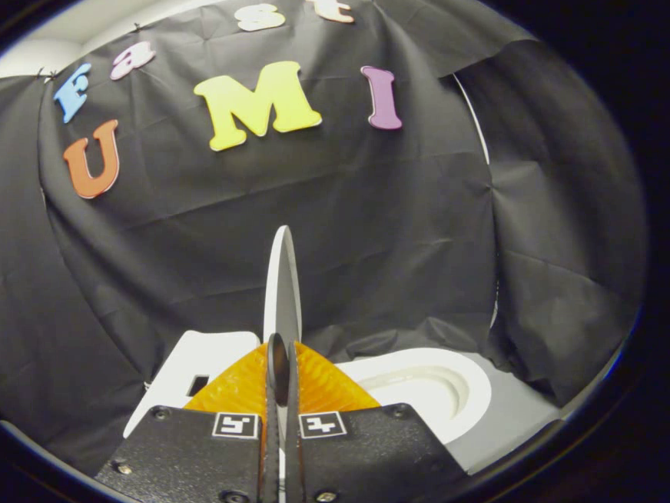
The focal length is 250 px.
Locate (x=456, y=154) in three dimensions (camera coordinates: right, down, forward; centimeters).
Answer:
(51.9, -43.9, 84.7)

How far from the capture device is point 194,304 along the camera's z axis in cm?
92.0

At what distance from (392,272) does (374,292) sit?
0.134m

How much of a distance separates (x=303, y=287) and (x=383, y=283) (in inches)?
14.65

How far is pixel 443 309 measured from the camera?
1.143m

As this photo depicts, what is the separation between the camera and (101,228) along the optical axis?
0.641 m

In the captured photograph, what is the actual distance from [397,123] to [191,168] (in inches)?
30.57

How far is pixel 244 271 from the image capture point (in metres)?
0.915

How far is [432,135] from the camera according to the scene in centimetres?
83.4

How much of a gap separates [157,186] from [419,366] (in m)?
1.050

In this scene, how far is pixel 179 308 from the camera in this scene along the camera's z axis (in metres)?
0.908

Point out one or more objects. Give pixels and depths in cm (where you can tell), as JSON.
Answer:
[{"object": "white toilet lid", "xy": [283, 283]}, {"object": "black cloth wall", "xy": [247, 221], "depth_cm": 83.4}]

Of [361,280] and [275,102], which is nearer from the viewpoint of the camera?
[275,102]

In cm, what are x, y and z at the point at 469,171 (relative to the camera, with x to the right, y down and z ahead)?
(58.6, -36.6, 87.1)

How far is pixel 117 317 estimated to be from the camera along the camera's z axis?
763 mm

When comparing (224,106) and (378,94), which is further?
(378,94)

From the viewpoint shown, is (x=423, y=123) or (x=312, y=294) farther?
(x=312, y=294)

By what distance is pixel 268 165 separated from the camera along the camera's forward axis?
765 mm
